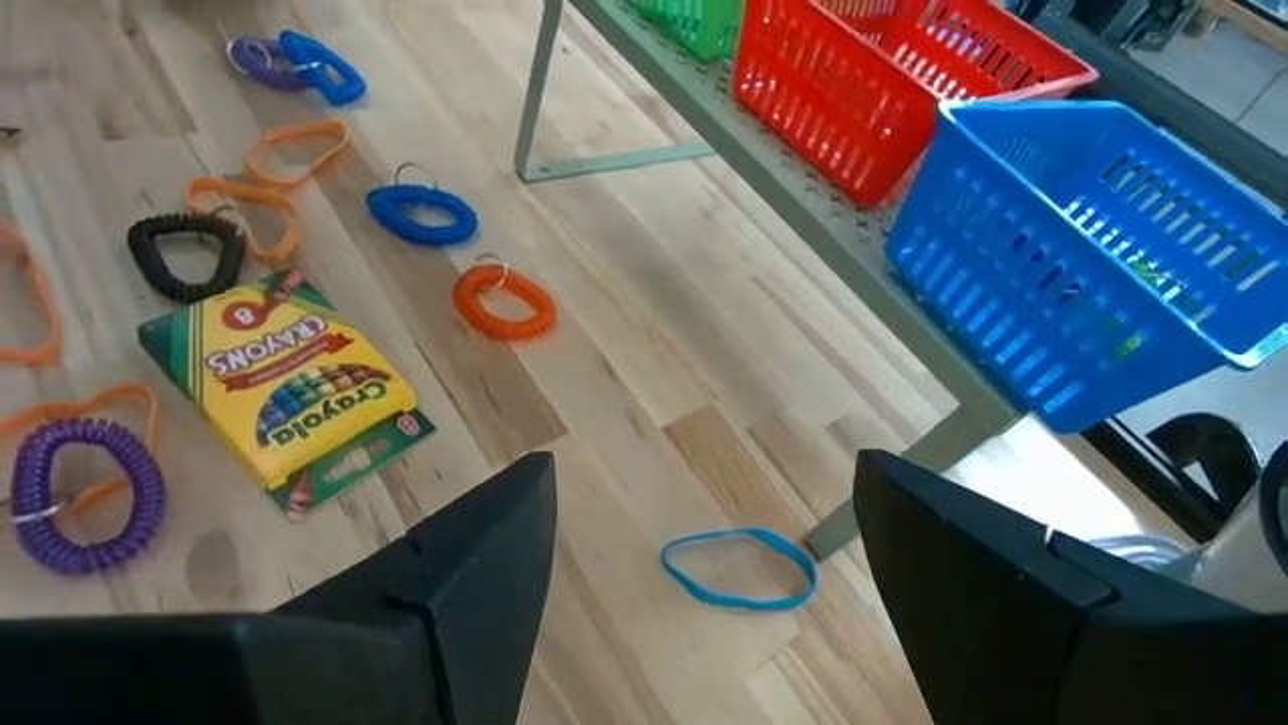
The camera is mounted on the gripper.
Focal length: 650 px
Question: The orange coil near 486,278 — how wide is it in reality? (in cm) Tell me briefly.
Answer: Maybe 5.8 cm.

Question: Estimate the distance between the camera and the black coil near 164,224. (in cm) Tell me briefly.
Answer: 32.1 cm.

